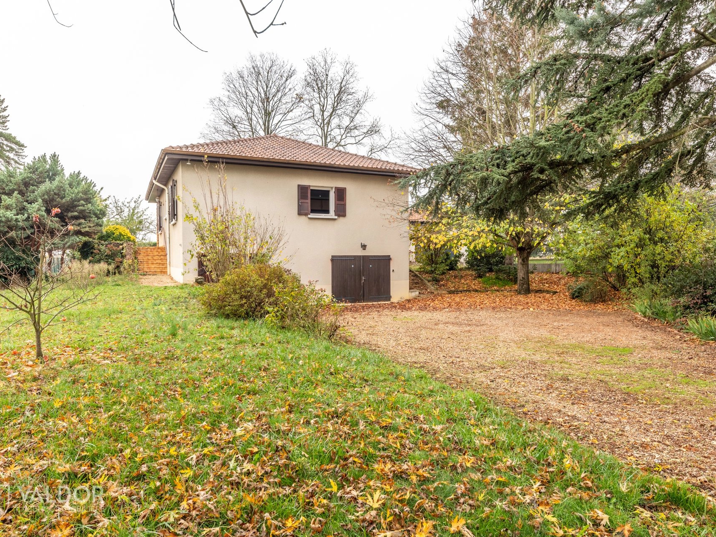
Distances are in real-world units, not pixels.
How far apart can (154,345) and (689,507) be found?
5.59m

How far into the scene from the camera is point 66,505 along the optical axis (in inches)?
89.7

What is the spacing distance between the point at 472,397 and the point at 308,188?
10.4 metres

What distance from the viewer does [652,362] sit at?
6.29 metres

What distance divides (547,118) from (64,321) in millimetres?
14592

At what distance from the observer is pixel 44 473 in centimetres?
253

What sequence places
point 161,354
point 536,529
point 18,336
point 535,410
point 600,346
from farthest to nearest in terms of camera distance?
point 600,346, point 18,336, point 161,354, point 535,410, point 536,529

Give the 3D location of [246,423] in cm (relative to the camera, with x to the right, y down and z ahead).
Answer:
(-87, 120, 327)

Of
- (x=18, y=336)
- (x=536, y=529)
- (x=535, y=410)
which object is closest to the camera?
(x=536, y=529)

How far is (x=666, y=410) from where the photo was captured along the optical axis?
430 centimetres

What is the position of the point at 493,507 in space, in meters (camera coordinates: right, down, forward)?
(0.80, 1.41, 2.48)

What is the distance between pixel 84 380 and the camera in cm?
410

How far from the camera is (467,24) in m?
15.7

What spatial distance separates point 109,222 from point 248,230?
54.1ft

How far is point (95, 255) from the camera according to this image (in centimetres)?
1540

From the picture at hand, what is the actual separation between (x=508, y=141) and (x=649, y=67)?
9492mm

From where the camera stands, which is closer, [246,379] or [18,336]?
[246,379]

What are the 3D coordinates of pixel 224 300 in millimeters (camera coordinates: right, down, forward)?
(-2477, 586, 7828)

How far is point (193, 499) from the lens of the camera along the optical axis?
2.33m

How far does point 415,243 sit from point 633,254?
7319mm

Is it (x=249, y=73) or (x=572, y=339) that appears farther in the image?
(x=249, y=73)

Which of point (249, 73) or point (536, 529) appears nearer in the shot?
point (536, 529)

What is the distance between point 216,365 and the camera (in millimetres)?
4784
